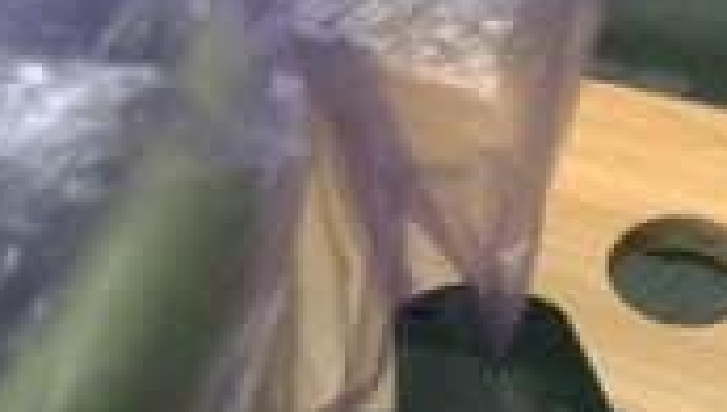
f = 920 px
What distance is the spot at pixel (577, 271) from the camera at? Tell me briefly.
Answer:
The range from the camera to the spot at pixel (577, 271) is 31.2 cm.
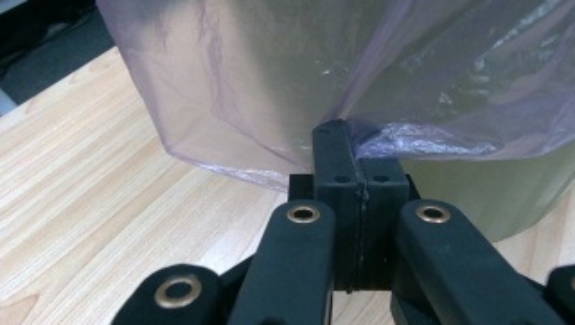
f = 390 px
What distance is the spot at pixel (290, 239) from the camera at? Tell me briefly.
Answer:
The range from the camera to the spot at pixel (290, 239) is 7.0 cm.
